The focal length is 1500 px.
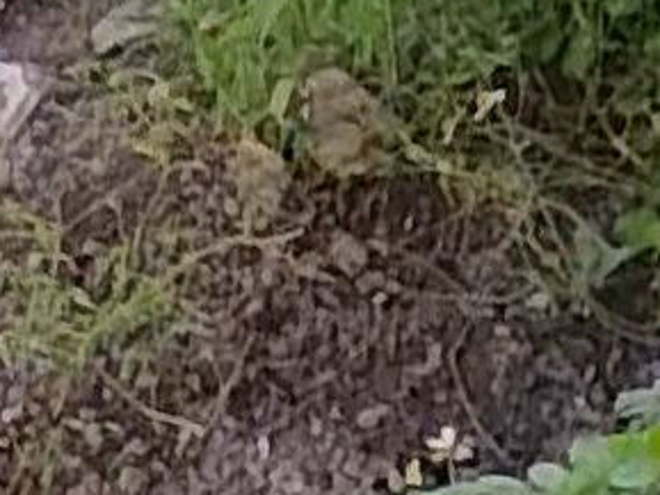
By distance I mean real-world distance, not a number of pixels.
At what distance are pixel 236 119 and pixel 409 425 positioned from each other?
0.244 metres

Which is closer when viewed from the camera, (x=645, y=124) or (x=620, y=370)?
(x=620, y=370)

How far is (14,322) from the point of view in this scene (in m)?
0.879

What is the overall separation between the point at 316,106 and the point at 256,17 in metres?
0.103

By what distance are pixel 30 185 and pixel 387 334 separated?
27.9 cm

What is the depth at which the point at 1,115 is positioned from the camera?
1078mm

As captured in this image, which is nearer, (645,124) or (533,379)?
(533,379)

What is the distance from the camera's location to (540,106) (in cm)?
103.8

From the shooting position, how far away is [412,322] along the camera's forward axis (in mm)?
908

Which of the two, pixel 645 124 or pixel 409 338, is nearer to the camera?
pixel 409 338

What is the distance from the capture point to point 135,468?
81.1 cm

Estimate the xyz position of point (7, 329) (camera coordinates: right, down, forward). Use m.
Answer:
(-0.191, 0.049, 0.878)

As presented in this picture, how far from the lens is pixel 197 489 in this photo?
0.810 m

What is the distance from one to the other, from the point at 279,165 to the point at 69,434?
9.31 inches

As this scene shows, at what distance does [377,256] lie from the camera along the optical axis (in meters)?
0.930

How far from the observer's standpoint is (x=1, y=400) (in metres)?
0.853

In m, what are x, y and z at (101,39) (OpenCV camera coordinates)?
(-0.193, -0.176, 1.258)

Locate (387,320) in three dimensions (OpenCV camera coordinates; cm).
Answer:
(3.3, 4.4, 91.0)

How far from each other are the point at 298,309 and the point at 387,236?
0.236ft

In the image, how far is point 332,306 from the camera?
2.998 feet

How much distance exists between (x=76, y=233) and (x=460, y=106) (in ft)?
0.836
